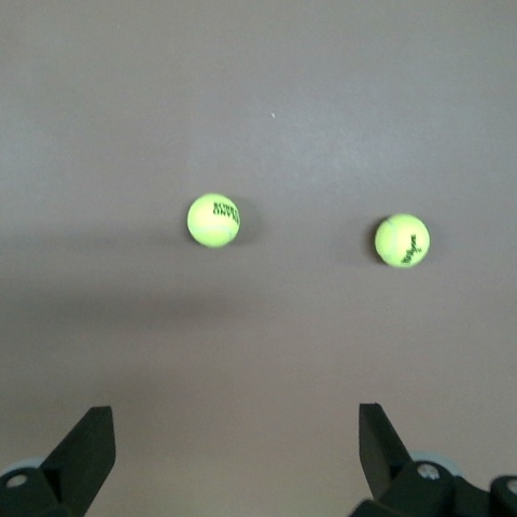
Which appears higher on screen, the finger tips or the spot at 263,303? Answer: In the image, the spot at 263,303 appears higher than the finger tips.
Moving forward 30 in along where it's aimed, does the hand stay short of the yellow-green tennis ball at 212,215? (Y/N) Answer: N.
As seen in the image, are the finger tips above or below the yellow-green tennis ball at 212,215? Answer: The finger tips appear below the yellow-green tennis ball at 212,215 in the image.
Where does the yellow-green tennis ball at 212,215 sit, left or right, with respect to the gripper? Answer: Left, that's it.
